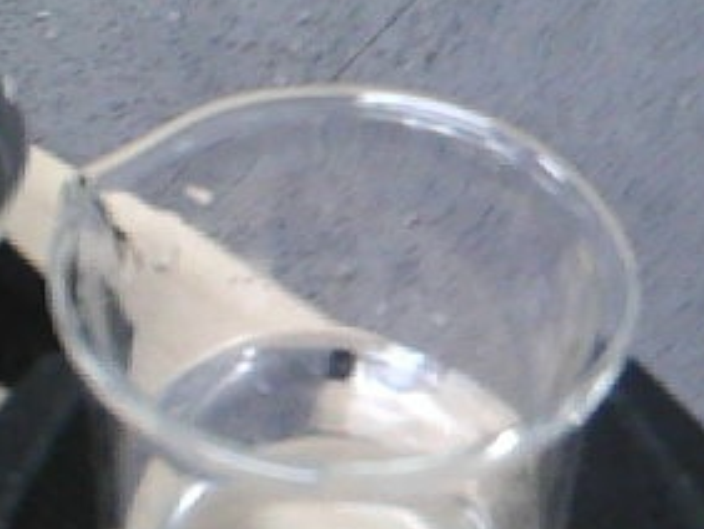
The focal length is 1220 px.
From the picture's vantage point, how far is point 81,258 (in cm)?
11.2

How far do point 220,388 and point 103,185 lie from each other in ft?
0.12

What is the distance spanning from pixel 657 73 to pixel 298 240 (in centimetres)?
31.3

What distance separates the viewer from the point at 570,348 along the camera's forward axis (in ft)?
0.38

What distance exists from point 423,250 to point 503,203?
15 millimetres

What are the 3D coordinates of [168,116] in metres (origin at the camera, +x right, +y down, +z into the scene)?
(-0.057, -0.046, 0.377)

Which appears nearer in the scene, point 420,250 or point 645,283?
point 420,250

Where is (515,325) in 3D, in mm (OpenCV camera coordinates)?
(17, 6, 128)

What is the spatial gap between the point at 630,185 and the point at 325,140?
276 millimetres

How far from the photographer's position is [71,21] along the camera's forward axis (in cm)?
39.9

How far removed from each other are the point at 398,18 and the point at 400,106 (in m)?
0.31

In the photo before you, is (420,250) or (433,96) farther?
(433,96)

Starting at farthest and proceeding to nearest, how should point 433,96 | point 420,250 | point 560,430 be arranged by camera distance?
point 433,96 → point 420,250 → point 560,430

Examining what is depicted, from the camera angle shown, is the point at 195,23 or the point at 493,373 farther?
the point at 195,23

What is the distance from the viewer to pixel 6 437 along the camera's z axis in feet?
0.32

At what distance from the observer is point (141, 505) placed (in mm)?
111

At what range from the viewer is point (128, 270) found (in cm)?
12.7

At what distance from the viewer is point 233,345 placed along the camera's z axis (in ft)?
0.50

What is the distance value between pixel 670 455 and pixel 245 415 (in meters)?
0.07

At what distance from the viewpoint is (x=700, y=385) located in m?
0.34

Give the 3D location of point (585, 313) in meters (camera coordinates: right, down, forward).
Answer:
(0.021, 0.004, 0.114)

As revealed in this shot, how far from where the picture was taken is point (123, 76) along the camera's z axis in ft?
1.26

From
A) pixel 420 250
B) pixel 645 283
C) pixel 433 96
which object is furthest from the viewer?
pixel 433 96
